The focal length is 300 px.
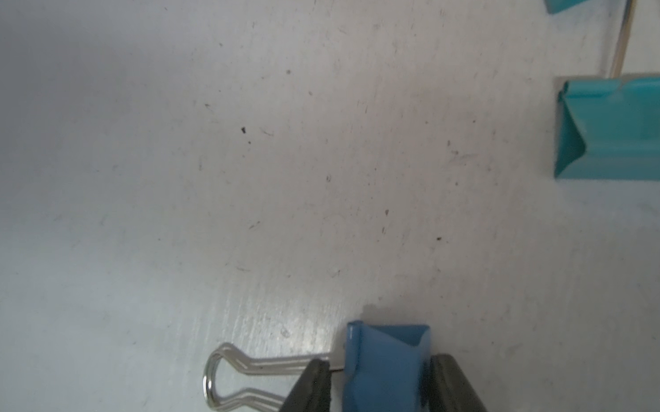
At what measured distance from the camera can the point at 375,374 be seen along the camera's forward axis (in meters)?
0.083

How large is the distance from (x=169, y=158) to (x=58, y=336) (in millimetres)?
83

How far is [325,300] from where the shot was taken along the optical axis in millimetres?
105

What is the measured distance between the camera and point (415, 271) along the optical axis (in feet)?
0.317

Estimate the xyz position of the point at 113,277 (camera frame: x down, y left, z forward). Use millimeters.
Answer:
(27, 86, 129)

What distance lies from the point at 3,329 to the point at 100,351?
0.050m

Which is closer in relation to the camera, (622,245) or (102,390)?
(622,245)

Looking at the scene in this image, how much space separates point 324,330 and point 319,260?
0.022 m

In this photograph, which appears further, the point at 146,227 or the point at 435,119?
the point at 146,227

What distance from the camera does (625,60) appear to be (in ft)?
0.264

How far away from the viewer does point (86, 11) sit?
0.451 feet

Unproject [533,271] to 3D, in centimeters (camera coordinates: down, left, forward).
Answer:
(1.9, -6.3, 8.7)

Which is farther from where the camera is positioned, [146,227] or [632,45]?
[146,227]

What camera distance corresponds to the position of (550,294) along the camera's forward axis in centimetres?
8.5

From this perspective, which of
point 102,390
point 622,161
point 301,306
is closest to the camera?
point 622,161

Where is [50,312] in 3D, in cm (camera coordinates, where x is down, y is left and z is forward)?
(4.1, 11.5, 13.6)

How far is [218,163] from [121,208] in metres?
0.046

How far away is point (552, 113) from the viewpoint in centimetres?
8.6

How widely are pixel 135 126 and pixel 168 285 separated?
0.062 metres

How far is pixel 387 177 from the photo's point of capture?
10.0cm

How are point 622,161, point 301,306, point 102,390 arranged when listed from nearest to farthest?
point 622,161
point 301,306
point 102,390

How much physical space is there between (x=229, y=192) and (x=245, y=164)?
12mm

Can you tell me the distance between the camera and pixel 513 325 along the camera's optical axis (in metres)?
0.088
